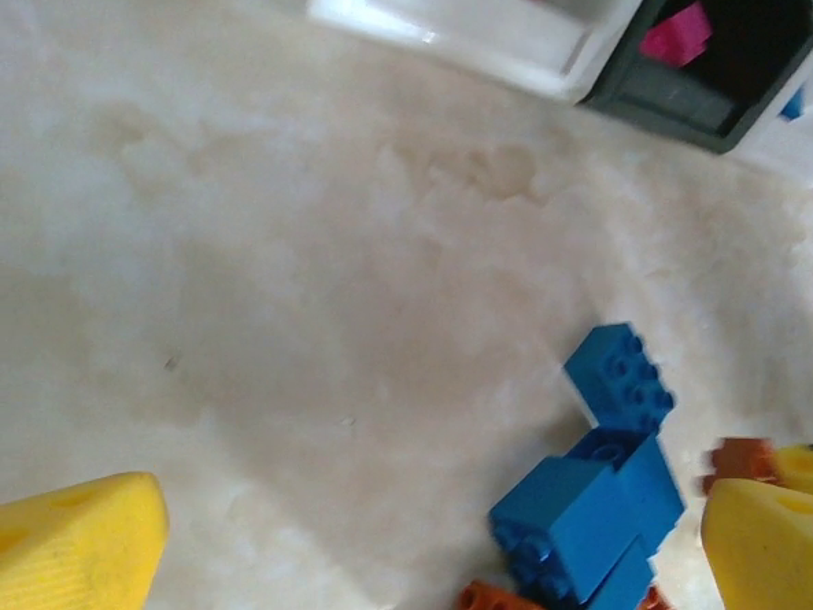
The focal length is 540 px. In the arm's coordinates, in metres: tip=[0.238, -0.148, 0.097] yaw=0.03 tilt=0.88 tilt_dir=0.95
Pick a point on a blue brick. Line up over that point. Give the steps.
Blue brick: at (610, 370)
Spot straight below the gripper: (265, 467)
Gap right in the image ~ 0.136 m
Gap up in the image ~ 0.035 m
Image right, in the arm's axes = (cos(yaw), sin(yaw)) = (cos(0.03), sin(0.03)) = (1.000, 0.030)
Image up, in the arm's axes = (-sin(yaw), cos(yaw)) = (-0.030, 1.000)
Move = gap right * image right + gap up * image up = 0.136 * (1.000, 0.030) + 0.035 * (-0.030, 1.000) = (0.135, 0.039) m
Goal = tip + move = (0.238, -0.148) + (0.135, 0.039) = (0.373, -0.109) m
Distance to move = sqrt(0.135**2 + 0.039**2) = 0.141 m
Lined up to begin with (within 0.02 m)? 0.141 >= 0.02, so no
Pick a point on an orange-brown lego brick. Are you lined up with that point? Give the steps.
Orange-brown lego brick: at (486, 607)
Spot straight below the gripper: (265, 467)
Gap right in the image ~ 0.072 m
Gap up in the image ~ -0.047 m
Image right, in the arm's axes = (cos(yaw), sin(yaw)) = (cos(0.03), sin(0.03)) = (1.000, 0.030)
Image up, in the arm's axes = (-sin(yaw), cos(yaw)) = (-0.030, 1.000)
Move = gap right * image right + gap up * image up = 0.072 * (1.000, 0.030) + (-0.047) * (-0.030, 1.000) = (0.073, -0.045) m
Goal = tip + move = (0.238, -0.148) + (0.073, -0.045) = (0.311, -0.193) m
Distance to move = sqrt(0.073**2 + (-0.045)**2) = 0.086 m
Lined up (within 0.02 m)? 0.086 >= 0.02, so no
